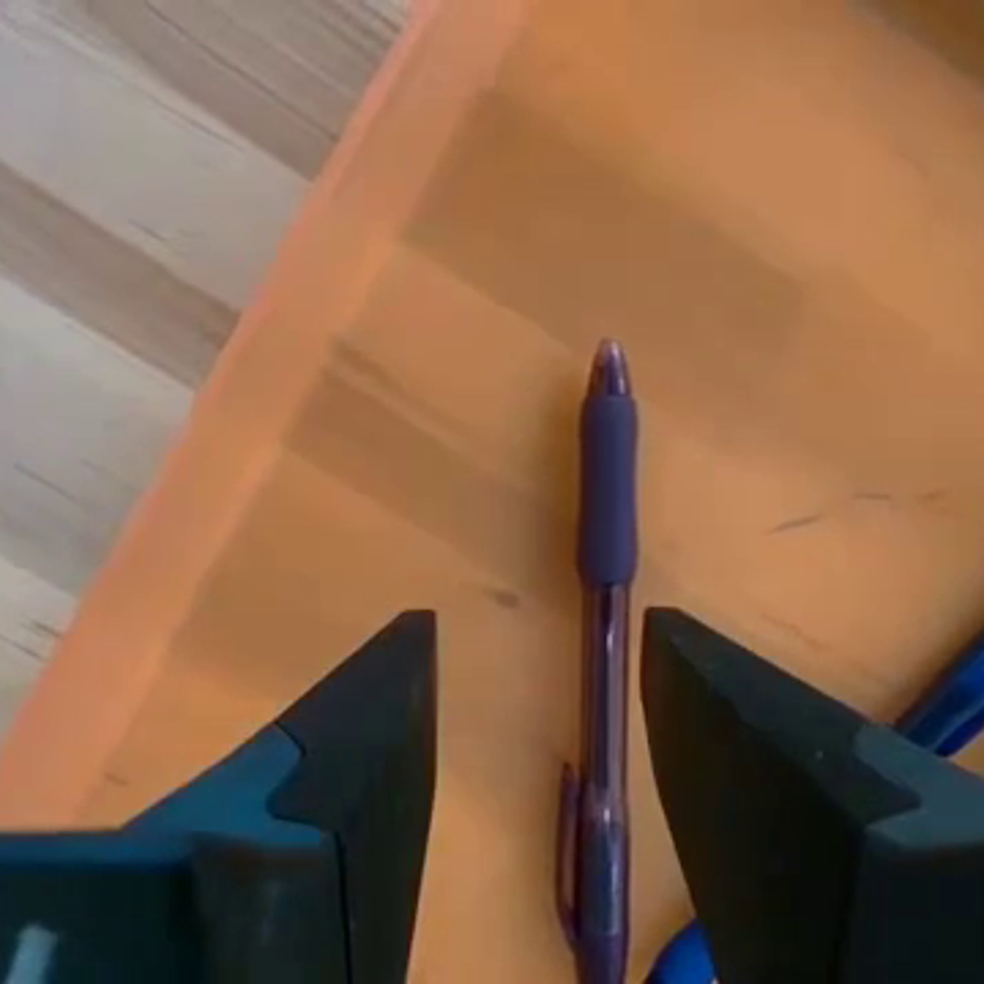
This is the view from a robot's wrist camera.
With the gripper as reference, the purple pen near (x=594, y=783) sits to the right.
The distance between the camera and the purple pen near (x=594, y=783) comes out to 0.17 m.
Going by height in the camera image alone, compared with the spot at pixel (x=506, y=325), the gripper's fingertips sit lower.
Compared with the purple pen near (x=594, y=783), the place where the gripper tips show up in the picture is higher.
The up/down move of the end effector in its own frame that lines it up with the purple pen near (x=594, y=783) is 0.06 m down.
